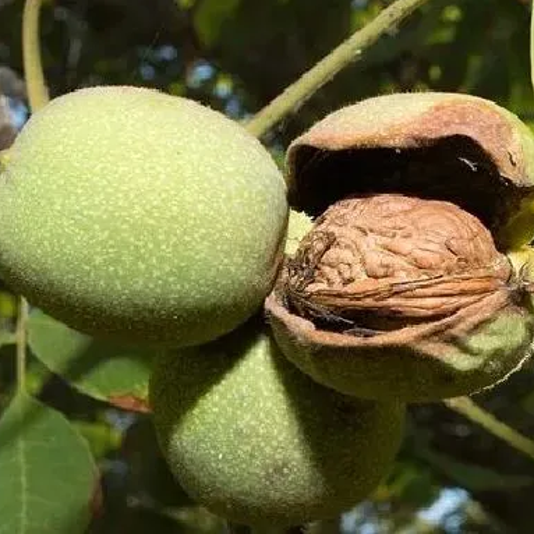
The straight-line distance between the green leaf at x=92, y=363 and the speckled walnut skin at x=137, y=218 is 4 inches.
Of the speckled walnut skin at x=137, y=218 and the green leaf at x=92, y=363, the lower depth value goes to the speckled walnut skin.
